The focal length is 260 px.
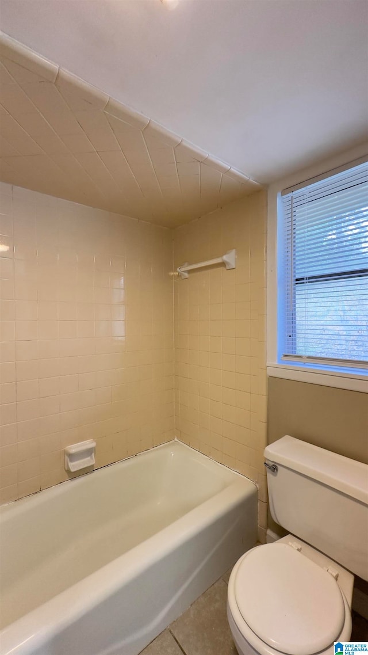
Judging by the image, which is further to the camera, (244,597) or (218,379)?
(218,379)

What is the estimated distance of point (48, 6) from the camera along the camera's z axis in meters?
0.62

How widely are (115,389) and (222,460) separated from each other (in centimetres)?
89

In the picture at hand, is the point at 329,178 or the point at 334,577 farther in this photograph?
the point at 329,178

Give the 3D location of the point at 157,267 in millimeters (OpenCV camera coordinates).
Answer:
(-210, -467, 2078)

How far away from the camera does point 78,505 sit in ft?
5.31

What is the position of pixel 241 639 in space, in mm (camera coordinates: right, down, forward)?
(190, 1026, 870)

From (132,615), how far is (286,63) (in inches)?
79.4

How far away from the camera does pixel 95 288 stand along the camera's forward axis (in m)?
1.75

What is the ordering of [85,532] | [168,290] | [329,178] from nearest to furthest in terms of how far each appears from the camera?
[329,178] < [85,532] < [168,290]

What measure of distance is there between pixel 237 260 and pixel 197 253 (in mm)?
390

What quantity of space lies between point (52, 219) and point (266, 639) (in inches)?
81.0

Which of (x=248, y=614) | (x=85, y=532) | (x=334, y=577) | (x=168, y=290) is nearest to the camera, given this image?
(x=248, y=614)

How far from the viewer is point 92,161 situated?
4.05 feet

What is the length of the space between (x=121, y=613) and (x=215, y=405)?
3.64 feet

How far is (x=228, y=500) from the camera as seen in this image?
144 cm

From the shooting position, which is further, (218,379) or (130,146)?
(218,379)

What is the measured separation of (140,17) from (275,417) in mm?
1653

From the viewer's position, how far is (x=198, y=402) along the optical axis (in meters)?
2.01

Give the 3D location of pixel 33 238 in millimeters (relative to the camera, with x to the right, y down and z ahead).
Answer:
(-862, -508, 1512)

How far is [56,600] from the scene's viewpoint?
36.6 inches

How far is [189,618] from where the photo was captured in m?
1.25

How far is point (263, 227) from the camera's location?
5.04 feet
